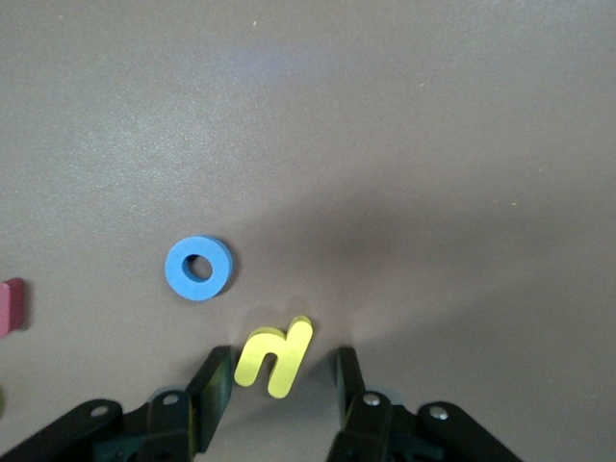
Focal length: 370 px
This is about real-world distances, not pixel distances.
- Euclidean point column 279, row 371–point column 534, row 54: 16 centimeters
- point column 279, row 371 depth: 15 centimeters
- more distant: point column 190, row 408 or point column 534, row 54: Point column 534, row 54
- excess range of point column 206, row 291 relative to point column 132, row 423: 3 centimeters
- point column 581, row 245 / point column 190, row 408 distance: 16 centimeters
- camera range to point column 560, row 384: 16 centimeters
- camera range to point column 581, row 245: 15 centimeters
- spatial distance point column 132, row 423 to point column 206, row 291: 5 centimeters
